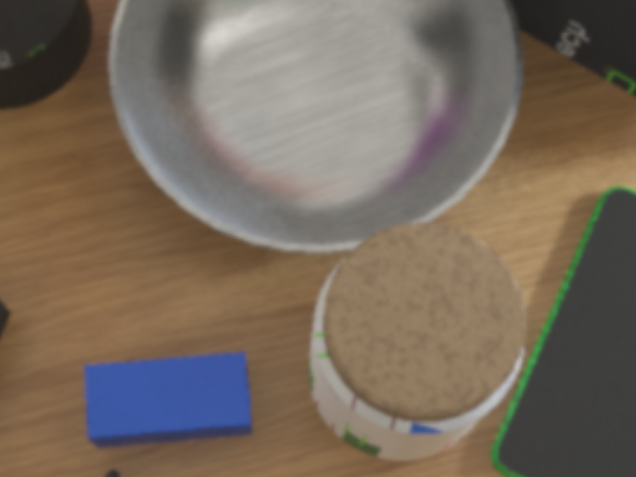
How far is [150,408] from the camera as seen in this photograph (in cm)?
46.4

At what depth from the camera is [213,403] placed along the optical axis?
465 millimetres

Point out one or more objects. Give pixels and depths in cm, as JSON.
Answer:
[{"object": "jar", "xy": [415, 340], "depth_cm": 40.4}]

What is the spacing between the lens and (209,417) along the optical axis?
463 millimetres

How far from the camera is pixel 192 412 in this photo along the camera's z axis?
464 mm
